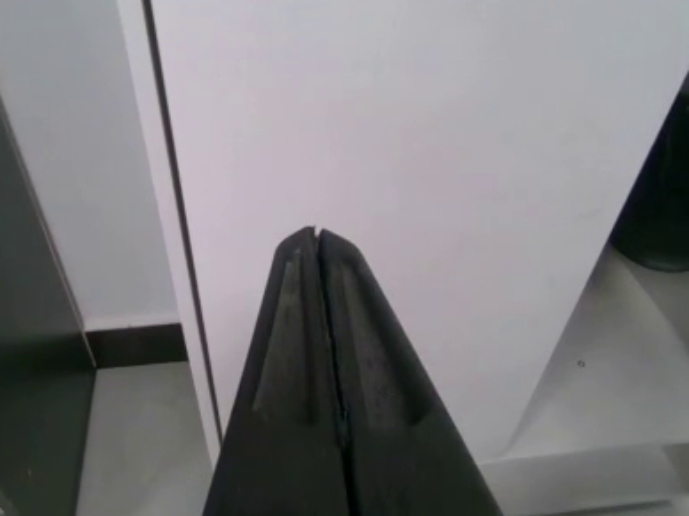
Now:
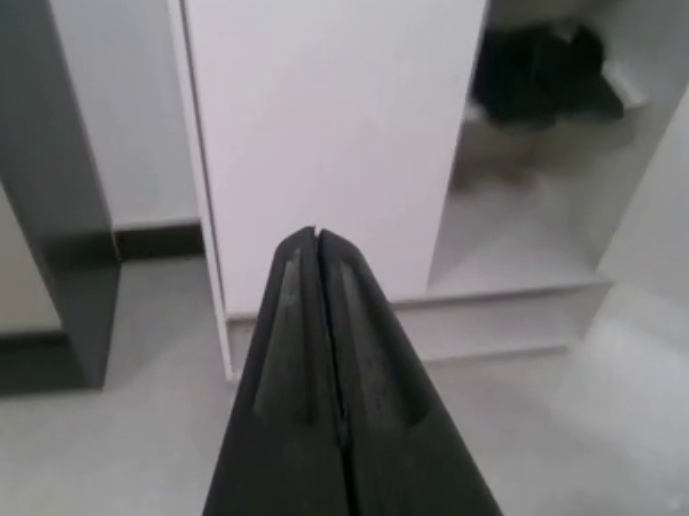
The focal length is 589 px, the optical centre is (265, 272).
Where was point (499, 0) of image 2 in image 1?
hidden
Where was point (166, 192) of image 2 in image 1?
[150, 289]
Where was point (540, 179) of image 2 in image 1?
[632, 278]
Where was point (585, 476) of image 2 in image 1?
out of view
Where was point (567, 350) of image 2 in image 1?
[670, 505]
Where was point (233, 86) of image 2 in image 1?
[242, 238]
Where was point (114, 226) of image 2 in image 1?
[86, 326]
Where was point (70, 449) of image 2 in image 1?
out of view
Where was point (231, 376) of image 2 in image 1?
out of view
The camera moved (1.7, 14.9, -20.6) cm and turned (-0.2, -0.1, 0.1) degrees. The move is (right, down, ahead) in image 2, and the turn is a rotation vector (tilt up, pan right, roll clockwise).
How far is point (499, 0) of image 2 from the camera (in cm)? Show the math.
In image 1: hidden, so can't triangulate
Depth ≈ 78.2 cm
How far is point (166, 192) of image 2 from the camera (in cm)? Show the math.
In image 1: (150, 289)
Lens distortion: small
With the camera's turn undone = (150, 289) rotated by (0.2, 0.1, -0.1) degrees = (151, 287)
Disparity in y = 287 - 192 = 95 px
Pixels from centre = 287 - 272 = 15 px
Depth = (focal length × move down - pixels from centre × move ahead) / disparity = (589 × 14.9 - 15 × (-20.6)) / 95 = (8776.1 - (-309)) / 95 = 9085.1 / 95 = 95.6 cm
